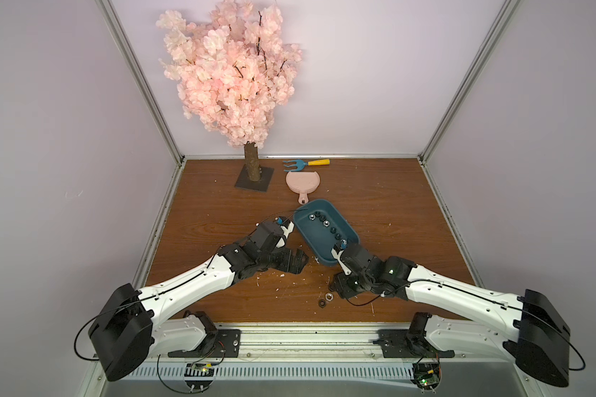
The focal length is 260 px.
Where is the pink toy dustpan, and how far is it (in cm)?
(302, 183), 113.3 cm
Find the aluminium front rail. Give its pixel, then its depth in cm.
(258, 343), 76.5 cm
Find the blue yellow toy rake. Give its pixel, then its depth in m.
(298, 165), 1.192 m
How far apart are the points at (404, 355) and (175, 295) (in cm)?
65.4
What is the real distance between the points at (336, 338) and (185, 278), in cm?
51.7
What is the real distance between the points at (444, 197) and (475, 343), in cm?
72.8
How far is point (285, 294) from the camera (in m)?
0.841
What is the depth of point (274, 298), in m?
0.834
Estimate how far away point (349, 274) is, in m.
0.713
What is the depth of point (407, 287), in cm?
53.1
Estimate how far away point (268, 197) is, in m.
1.098
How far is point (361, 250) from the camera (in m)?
0.624
